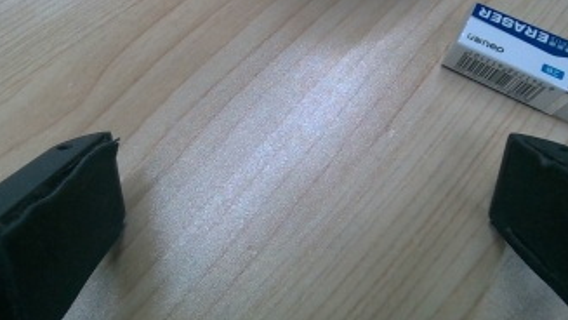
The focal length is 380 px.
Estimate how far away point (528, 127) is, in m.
0.106
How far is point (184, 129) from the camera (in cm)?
10.5
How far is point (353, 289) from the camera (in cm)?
8.9
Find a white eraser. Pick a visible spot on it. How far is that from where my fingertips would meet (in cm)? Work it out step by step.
Where the fingertips would meet: pixel (317, 160), depth ~ 11.2 cm
White eraser: pixel (506, 53), depth ~ 10.2 cm
Ahead = object depth - fingertip depth = 10.2 - 11.2 = -1.0 cm
Right of the fingertips ~ 5.1 cm
Down from the fingertips ~ -2.9 cm
Straight-line distance = sqrt(ahead**2 + right**2 + down**2) = sqrt((-1.0)**2 + 5.1**2 + (-2.9)**2) = 6.0 cm
